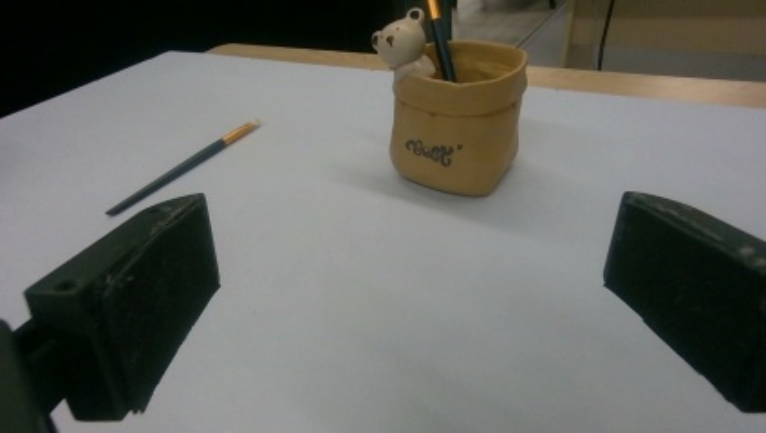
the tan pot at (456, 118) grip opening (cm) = 7.5
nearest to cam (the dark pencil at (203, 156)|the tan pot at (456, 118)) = tan pot
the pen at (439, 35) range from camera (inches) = 9.9
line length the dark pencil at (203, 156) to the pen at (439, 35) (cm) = 22.1
